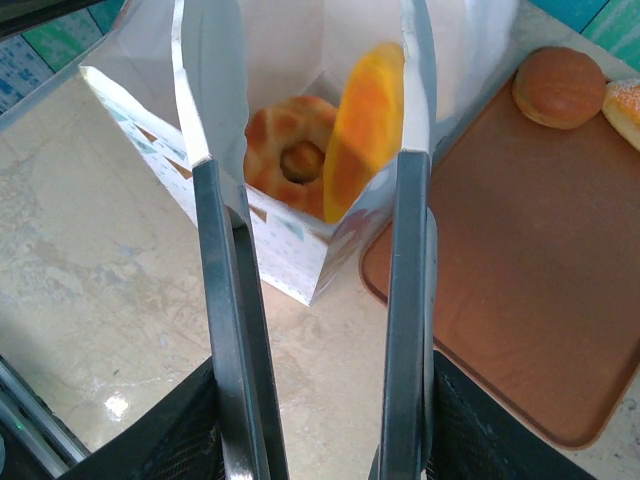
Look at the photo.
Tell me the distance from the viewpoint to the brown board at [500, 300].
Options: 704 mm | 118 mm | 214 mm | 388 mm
388 mm

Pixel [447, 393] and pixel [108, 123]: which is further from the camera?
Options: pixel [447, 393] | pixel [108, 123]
pixel [108, 123]

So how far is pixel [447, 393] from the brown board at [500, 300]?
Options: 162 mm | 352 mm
352 mm

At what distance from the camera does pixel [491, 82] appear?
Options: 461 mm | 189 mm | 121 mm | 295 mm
461 mm

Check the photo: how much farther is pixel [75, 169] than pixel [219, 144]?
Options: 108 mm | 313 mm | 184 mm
313 mm

